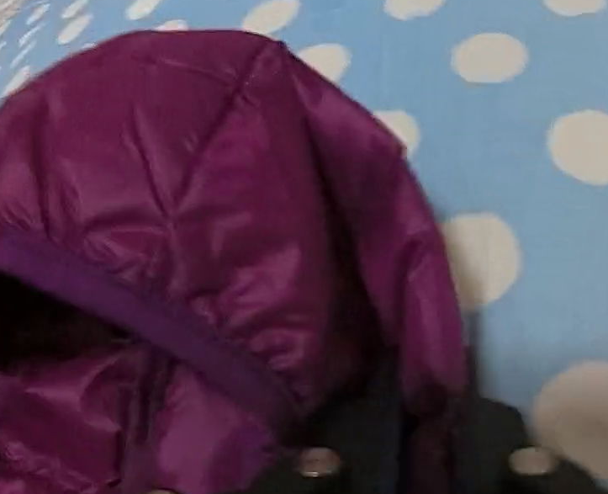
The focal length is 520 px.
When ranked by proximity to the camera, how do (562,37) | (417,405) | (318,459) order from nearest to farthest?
(318,459), (417,405), (562,37)

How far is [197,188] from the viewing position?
11.0cm

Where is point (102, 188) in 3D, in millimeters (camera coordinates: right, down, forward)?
(-48, -13, 114)

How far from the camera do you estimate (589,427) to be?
0.337ft

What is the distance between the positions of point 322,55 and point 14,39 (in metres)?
0.38

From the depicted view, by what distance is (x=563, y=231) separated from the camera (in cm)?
13.2

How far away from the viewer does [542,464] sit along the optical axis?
0.237 ft

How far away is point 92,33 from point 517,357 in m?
0.35

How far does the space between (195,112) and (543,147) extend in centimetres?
10.6

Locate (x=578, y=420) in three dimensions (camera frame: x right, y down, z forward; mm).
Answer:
(63, 42, 104)

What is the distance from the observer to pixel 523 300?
0.13m

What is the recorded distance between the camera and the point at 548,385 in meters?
0.11

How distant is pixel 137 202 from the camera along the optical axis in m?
0.11

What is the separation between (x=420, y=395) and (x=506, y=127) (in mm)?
100

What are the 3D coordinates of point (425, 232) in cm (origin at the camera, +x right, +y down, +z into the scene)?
(2.8, -0.3, 11.6)

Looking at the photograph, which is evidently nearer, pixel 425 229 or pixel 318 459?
pixel 318 459

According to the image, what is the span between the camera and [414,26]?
0.676 ft

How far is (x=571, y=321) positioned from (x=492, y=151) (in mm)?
64

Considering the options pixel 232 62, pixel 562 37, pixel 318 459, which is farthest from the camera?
pixel 562 37

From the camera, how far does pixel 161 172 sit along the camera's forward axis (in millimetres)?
112

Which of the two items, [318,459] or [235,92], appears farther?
[235,92]

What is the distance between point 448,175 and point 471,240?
0.03 metres
